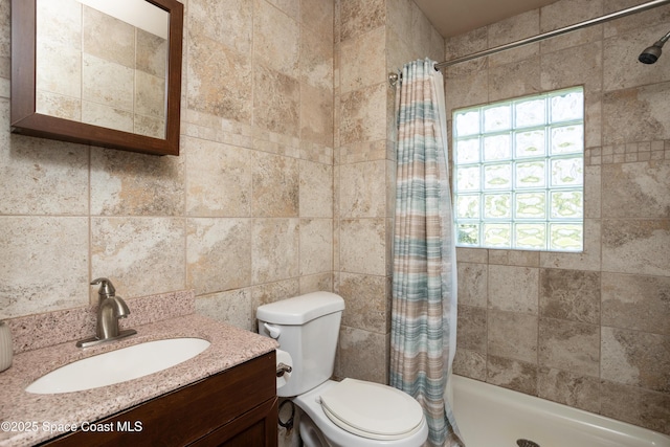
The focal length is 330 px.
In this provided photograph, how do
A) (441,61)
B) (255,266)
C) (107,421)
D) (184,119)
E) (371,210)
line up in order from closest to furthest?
(107,421) < (184,119) < (255,266) < (371,210) < (441,61)

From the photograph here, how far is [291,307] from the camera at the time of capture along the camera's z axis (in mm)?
1441

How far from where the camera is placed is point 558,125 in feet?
6.35

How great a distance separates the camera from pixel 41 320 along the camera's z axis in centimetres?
92

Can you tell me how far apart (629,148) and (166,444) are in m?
2.32

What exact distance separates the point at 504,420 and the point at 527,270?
87cm

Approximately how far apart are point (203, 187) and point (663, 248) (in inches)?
86.3

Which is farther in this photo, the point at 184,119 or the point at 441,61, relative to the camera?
the point at 441,61

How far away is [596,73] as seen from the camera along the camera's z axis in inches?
70.8

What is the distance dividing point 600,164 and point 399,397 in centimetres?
163

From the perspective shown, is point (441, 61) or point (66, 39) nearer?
point (66, 39)

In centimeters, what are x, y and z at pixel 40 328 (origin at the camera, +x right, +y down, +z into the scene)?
(-83, 29, 92)

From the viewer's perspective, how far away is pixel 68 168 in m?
0.97

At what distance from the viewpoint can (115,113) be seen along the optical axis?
1.02 m

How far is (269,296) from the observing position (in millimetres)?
1570

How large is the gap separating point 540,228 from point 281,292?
160 cm

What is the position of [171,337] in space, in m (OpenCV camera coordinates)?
(-0.52, 0.36, 1.03)

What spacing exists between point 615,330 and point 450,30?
2.07 m

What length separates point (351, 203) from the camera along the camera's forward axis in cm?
187

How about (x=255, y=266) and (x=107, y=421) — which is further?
(x=255, y=266)

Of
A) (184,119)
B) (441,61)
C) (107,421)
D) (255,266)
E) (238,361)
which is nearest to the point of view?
(107,421)

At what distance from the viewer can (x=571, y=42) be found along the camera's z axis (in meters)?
1.86

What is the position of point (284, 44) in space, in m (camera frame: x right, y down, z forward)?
(-0.26, -0.90, 1.65)
